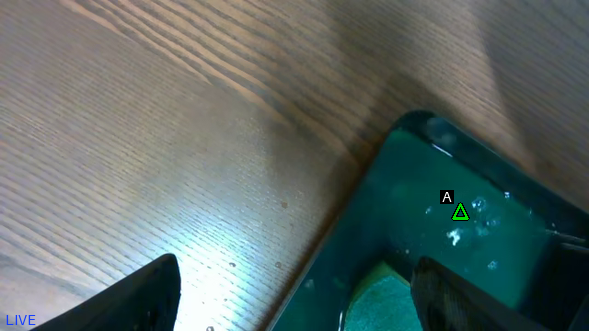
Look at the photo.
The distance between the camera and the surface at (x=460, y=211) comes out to 0.252 meters.
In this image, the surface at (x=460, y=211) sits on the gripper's right.
